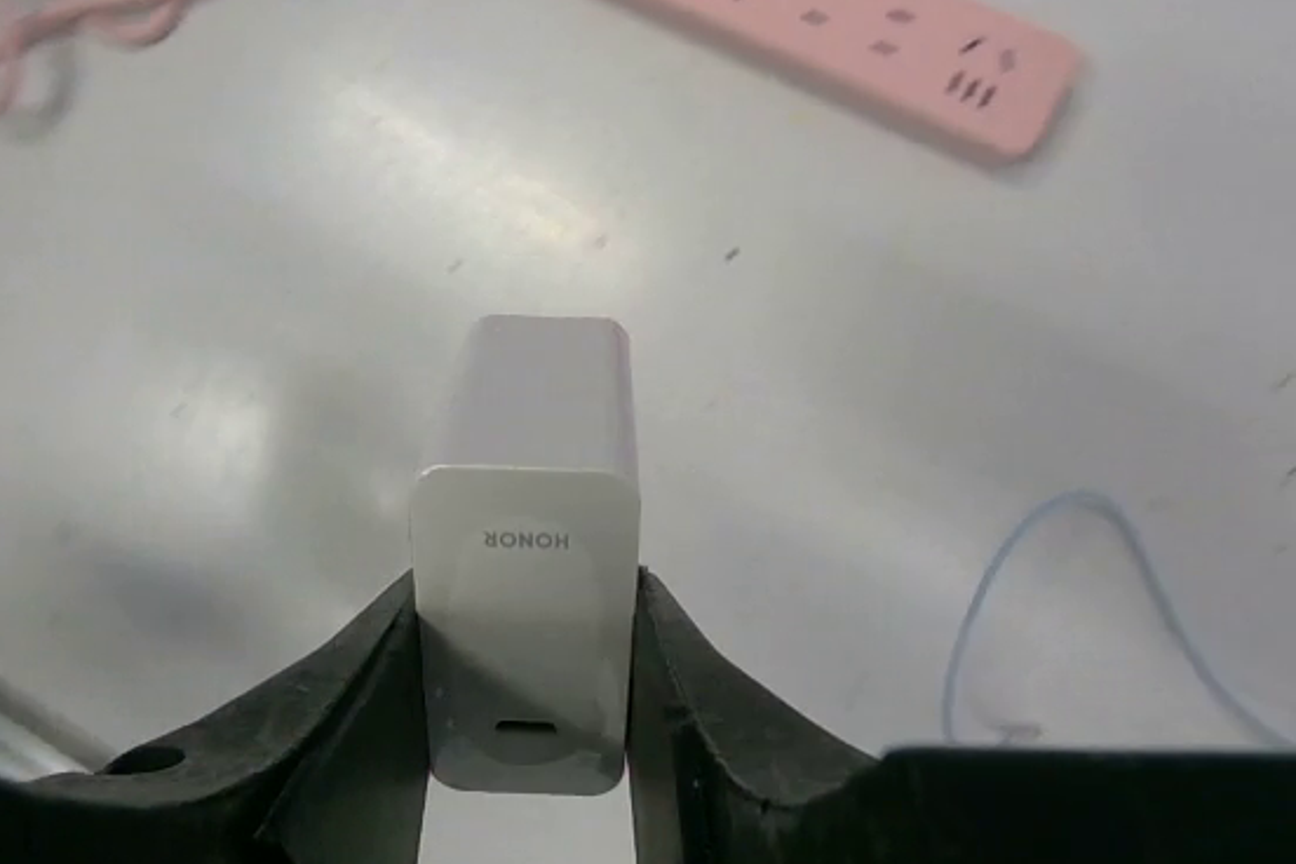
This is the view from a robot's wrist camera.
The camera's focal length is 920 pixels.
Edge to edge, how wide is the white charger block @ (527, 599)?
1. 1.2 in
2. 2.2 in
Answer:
1
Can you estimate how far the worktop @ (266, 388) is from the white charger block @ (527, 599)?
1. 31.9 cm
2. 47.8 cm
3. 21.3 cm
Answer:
1
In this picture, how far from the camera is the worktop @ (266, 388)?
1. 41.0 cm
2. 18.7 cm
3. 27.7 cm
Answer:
1
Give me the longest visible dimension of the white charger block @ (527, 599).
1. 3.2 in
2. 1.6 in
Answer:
1
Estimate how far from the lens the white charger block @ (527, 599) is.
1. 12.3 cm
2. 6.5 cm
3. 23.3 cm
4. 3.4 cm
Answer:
1
